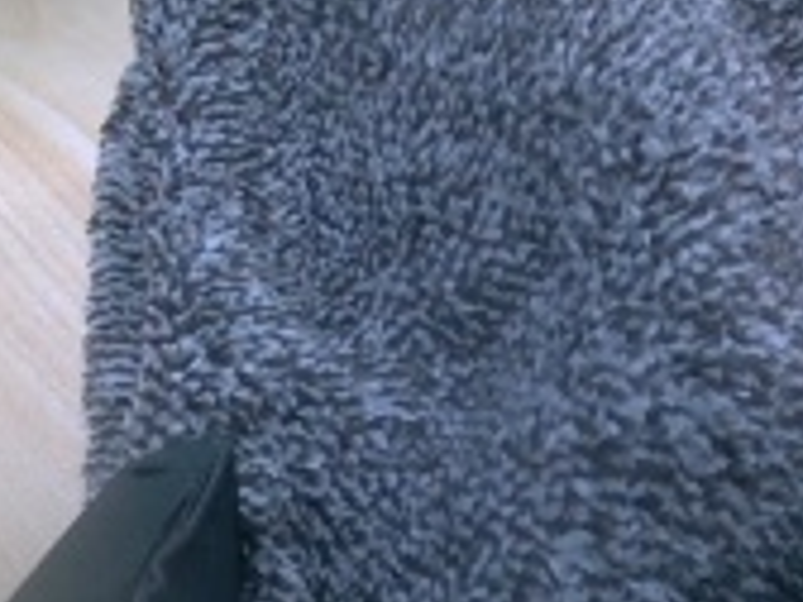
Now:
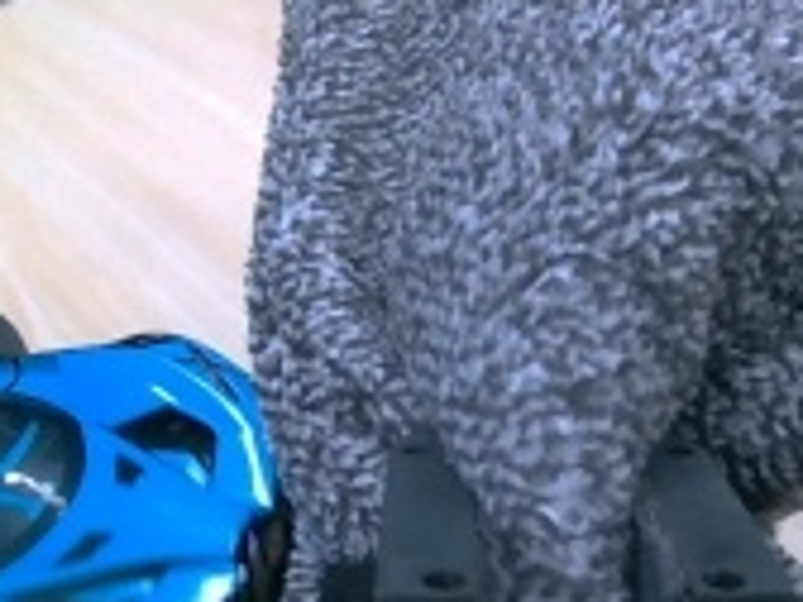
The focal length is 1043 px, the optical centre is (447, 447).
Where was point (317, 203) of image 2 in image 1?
moved
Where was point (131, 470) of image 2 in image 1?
out of view
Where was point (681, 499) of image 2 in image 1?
on the gripper
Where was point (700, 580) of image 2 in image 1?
on the gripper
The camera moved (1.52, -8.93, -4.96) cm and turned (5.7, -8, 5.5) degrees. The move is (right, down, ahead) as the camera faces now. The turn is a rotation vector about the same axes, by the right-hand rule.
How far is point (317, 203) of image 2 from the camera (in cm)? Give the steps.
Match in image 1: it moved, so can't triangulate
Depth ≈ 11.2 cm
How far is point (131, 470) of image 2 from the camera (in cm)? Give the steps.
Match in image 1: out of view, so can't triangulate
Depth ≈ 14.7 cm
